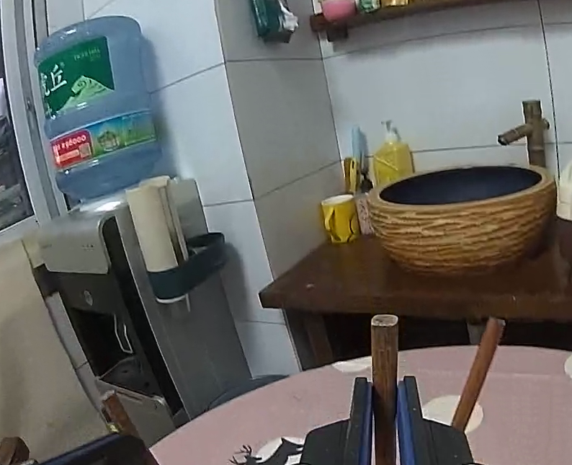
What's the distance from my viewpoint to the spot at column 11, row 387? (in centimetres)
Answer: The camera is 89.4 cm from the spot at column 11, row 387.
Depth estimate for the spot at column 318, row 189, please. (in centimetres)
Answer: Maybe 114.5 cm.
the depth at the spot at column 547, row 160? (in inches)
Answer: I'd say 36.8 in.
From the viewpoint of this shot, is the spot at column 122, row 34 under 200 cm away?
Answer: yes
